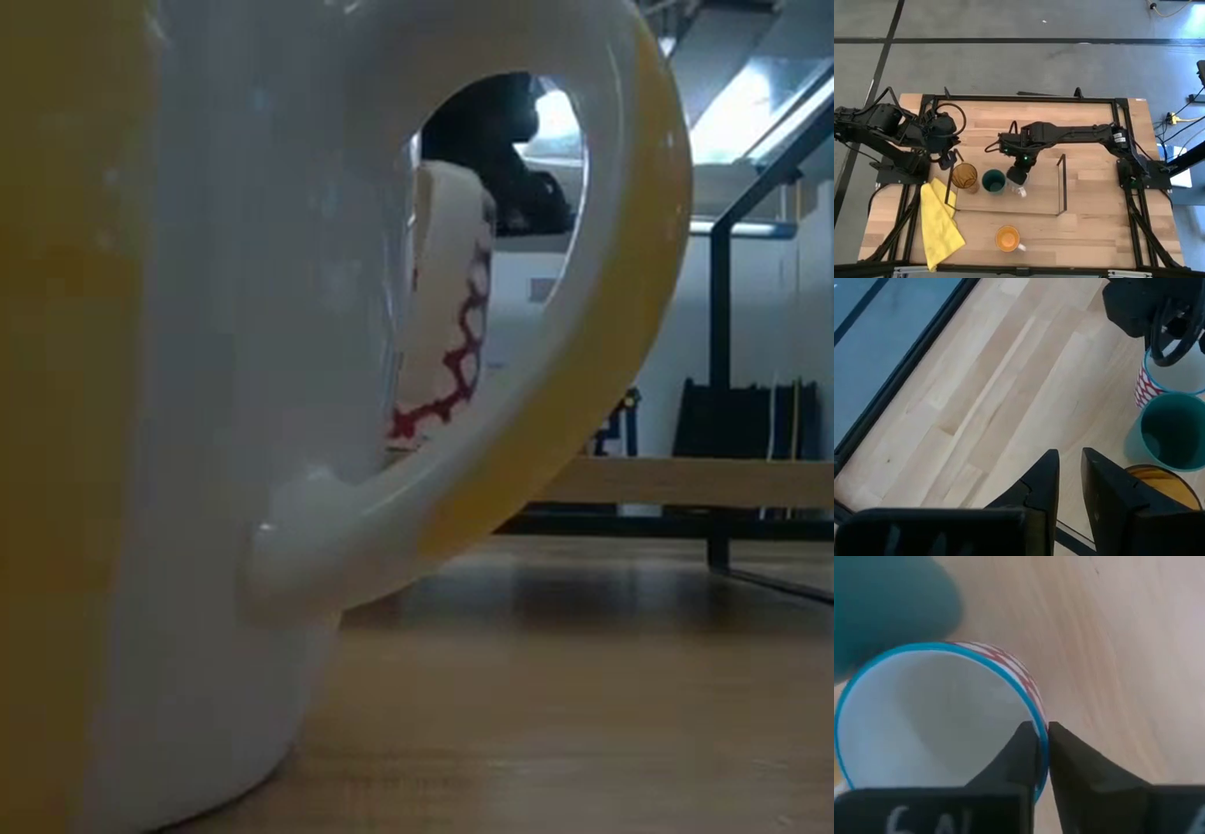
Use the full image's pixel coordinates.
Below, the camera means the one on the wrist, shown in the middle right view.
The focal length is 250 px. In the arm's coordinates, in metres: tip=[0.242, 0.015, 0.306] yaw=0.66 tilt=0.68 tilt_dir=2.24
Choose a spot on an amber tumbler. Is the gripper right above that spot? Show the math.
Amber tumbler: pixel (1155, 480)
Where the gripper would land: (1051, 494)
Offset right in the image ≈ 0.101 m
Offset up in the image ≈ 0.006 m
Image right, in the arm's axes = (cos(yaw), sin(yaw)) = (cos(0.66), sin(0.66)) = (0.790, 0.613)
Image up, in the arm's axes = (-sin(yaw), cos(yaw)) = (-0.613, 0.790)
Move = offset right × image right + offset up × image up = 0.101 × (0.790, 0.613) + 0.006 × (-0.613, 0.790) = (0.076, 0.067) m
Target = tip + move = (0.242, 0.015) + (0.076, 0.067) = (0.318, 0.082) m
Distance to move = √(0.076² + 0.067²) = 0.101 m
Lined up (within 0.02 m)? 0.101 ≥ 0.02, so no
